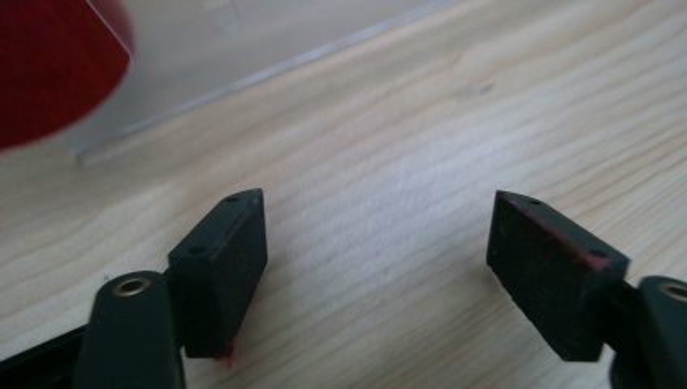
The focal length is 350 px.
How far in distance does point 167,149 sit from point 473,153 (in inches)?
4.61

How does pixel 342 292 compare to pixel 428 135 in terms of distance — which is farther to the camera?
pixel 428 135

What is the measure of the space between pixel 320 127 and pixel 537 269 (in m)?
0.093

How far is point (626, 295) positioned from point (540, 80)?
0.373 feet

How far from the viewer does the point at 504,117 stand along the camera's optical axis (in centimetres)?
13.8

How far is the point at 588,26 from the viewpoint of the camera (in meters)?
0.164

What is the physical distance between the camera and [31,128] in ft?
0.302

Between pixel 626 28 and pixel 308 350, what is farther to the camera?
pixel 626 28

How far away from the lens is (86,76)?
10.0 cm

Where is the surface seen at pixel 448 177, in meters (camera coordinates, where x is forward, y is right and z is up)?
(0.125, 0.037, 0.007)

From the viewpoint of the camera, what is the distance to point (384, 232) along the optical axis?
115mm

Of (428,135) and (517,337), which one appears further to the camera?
(428,135)

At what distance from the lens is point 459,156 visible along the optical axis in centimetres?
13.0

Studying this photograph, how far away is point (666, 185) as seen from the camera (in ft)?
0.395

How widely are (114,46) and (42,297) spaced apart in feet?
0.267

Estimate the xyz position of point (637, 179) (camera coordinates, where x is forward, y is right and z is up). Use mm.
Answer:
(122, 103, 6)

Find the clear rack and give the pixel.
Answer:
(243, 49)

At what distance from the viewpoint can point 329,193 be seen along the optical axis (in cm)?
12.3

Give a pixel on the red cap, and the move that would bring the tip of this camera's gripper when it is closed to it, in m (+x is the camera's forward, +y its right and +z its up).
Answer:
[57,65], offset (-0.019, -0.086, 0.040)
